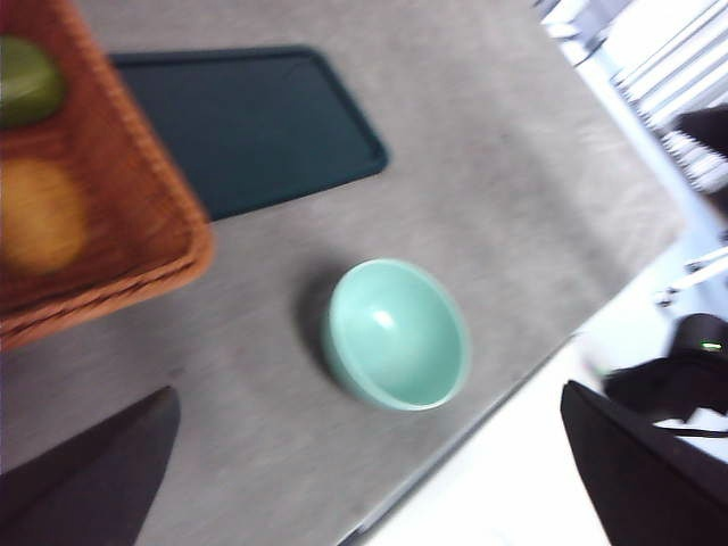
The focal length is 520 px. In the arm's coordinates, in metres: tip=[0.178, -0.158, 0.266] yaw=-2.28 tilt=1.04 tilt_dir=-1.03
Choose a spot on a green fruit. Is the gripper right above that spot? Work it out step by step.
Green fruit: pixel (31, 82)
Going straight down, the gripper lands at: (175, 537)
Error right in the picture ≈ -0.151 m
Error up in the picture ≈ 0.237 m
Picture right, in the arm's axes = (cos(yaw), sin(yaw)) = (cos(-2.28), sin(-2.28)) = (-0.651, -0.759)
Picture up, in the arm's axes = (-sin(yaw), cos(yaw)) = (0.759, -0.651)
Move = error right · picture right + error up · picture up = -0.151 · (-0.651, -0.759) + 0.237 · (0.759, -0.651) = (0.278, -0.040) m
Goal = tip + move = (0.178, -0.158) + (0.278, -0.040) = (0.456, -0.198) m
Distance to move = √(0.278² + (-0.040)²) = 0.281 m
Lined up (within 0.02 m)? 0.281 ≥ 0.02, so no
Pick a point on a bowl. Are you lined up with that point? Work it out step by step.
Bowl: pixel (395, 334)
Going straight down, the gripper lands at: (175, 537)
Error right in the picture ≈ 0.147 m
Error up in the picture ≈ 0.163 m
Picture right, in the arm's axes = (cos(yaw), sin(yaw)) = (cos(-2.28), sin(-2.28)) = (-0.651, -0.759)
Picture up, in the arm's axes = (-sin(yaw), cos(yaw)) = (0.759, -0.651)
Move = error right · picture right + error up · picture up = 0.147 · (-0.651, -0.759) + 0.163 · (0.759, -0.651) = (0.028, -0.218) m
Goal = tip + move = (0.178, -0.158) + (0.028, -0.218) = (0.206, -0.376) m
Distance to move = √(0.028² + (-0.218)²) = 0.220 m
Lined up (within 0.02 m)? 0.220 ≥ 0.02, so no
